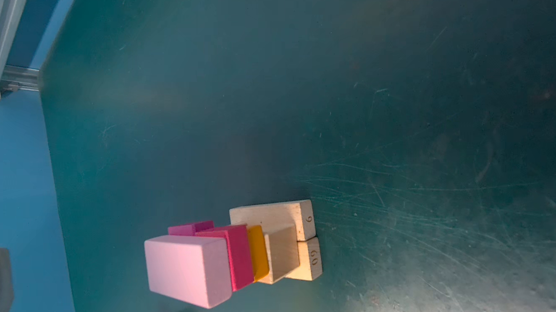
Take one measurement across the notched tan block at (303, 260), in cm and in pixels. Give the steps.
True span ≈ 2.5 cm
Edge pixels: (303, 241), (303, 280)
Span in the image = 280 - 241 = 39 px
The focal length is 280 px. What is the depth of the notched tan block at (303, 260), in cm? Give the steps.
Depth = focal length · true span / span in the image = 280 · 2.5 / 39 = 17.9 cm
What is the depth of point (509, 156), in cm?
13.4
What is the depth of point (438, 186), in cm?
15.4
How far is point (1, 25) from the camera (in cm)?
40.5
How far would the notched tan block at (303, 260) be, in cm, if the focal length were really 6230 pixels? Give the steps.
Depth = focal length · true span / span in the image = 6230 · 2.5 / 39 = 399.4 cm
